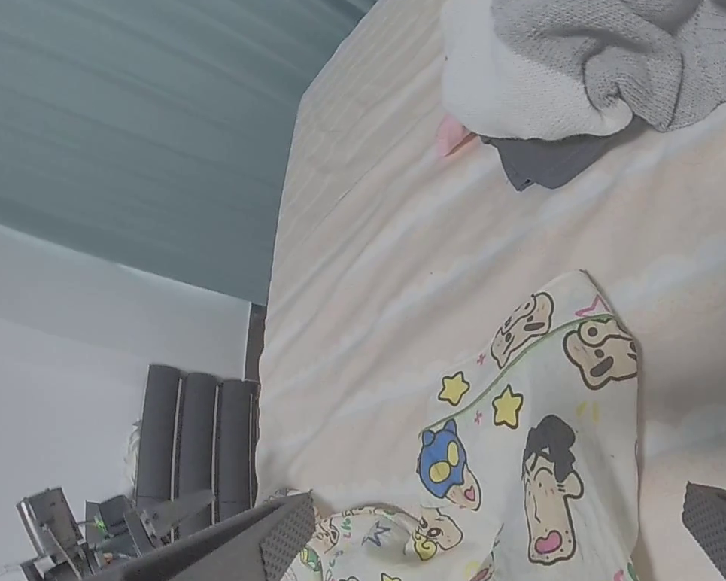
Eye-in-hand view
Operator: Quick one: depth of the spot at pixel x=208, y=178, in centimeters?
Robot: Roughly 162.3 centimeters.
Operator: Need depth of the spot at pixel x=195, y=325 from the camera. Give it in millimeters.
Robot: Roughly 2055 millimeters.
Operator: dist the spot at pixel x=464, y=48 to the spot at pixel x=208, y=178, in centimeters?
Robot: Roughly 160.2 centimeters.
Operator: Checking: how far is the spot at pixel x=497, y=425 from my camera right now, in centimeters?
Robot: Roughly 19.2 centimeters.
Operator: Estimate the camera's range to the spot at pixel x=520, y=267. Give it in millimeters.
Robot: Roughly 236 millimeters.
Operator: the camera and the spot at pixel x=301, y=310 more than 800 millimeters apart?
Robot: No.
